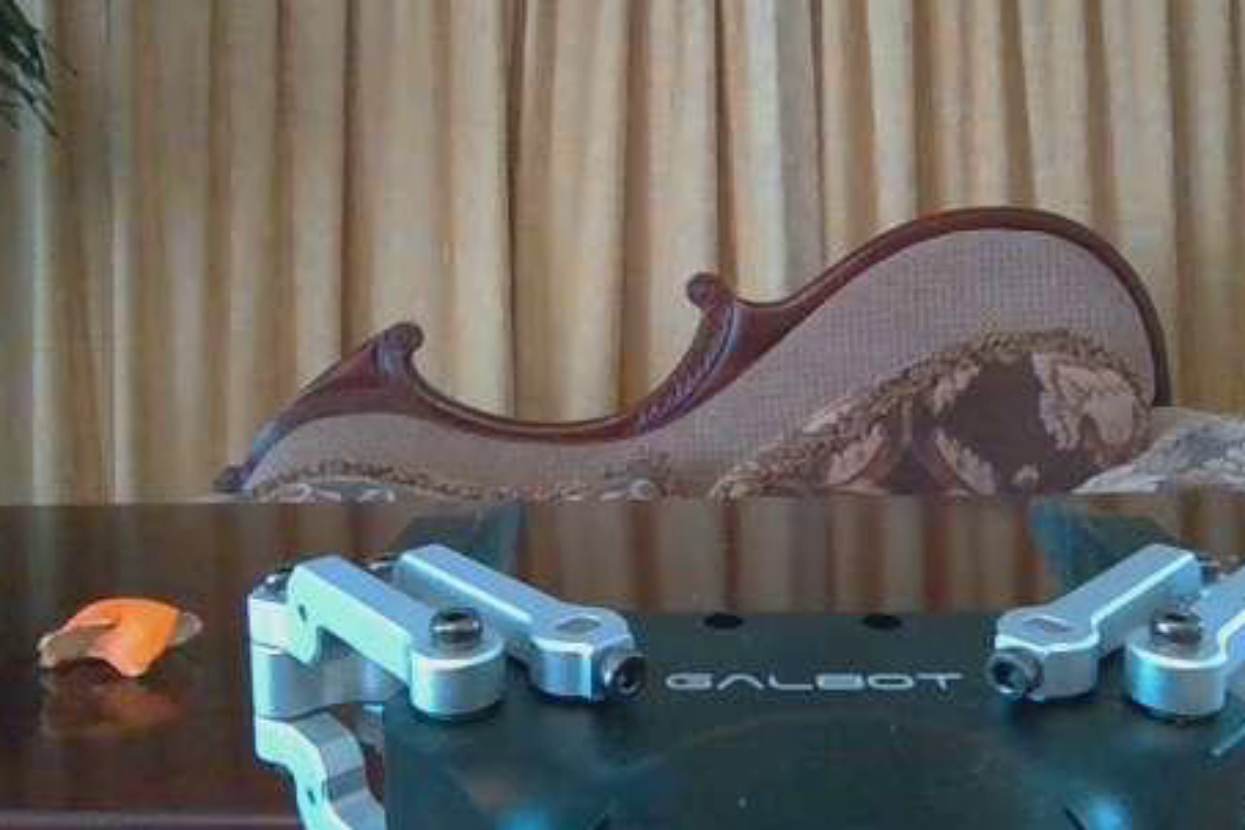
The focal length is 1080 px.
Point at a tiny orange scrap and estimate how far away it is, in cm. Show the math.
Location: (119, 636)
Opposite edges: (120, 597), (120, 677)
Size in the image = 677 - 597 = 80 px
Actual size ≈ 3.2 cm
Depth = focal length · actual size / size in the image = 1080 · 3.2 / 80 = 43.2 cm
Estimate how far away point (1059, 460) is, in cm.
160.4
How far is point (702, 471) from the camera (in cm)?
182.9
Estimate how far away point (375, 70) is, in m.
2.529
